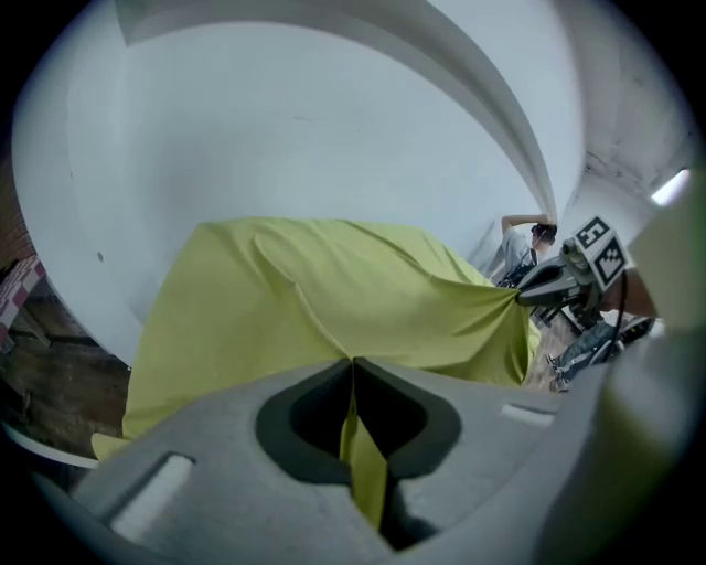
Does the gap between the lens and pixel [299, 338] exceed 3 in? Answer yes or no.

yes

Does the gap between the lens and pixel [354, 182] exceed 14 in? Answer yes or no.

yes

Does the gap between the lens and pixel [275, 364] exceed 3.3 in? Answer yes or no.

yes

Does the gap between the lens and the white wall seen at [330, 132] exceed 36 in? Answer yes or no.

no

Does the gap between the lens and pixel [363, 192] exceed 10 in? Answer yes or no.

yes

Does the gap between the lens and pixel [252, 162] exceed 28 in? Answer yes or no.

no

